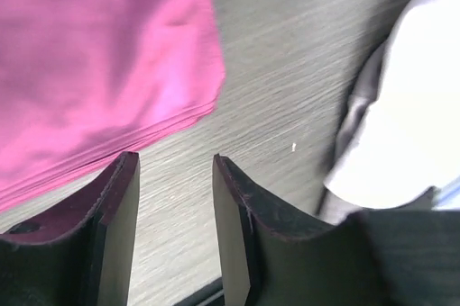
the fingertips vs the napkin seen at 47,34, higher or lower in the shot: lower
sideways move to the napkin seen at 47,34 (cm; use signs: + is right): -7
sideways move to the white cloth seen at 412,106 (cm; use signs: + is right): +19
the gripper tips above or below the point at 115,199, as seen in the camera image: above
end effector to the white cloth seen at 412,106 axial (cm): 11
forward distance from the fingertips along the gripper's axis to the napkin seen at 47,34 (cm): 7
